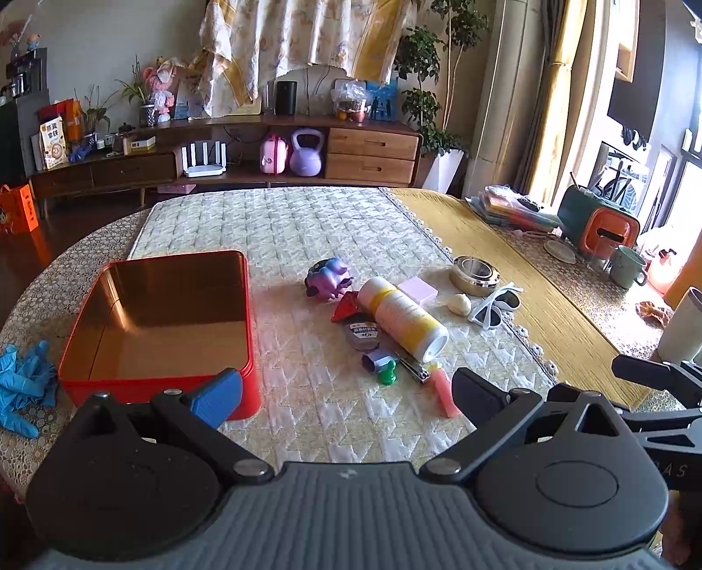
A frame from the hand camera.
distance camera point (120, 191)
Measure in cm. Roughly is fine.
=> 165cm.
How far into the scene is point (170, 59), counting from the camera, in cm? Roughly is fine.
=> 131cm.
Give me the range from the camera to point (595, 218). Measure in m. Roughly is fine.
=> 0.56m.
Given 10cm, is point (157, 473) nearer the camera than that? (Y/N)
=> Y.
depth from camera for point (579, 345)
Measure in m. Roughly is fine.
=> 0.38m.
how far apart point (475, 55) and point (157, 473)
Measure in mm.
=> 2157mm.
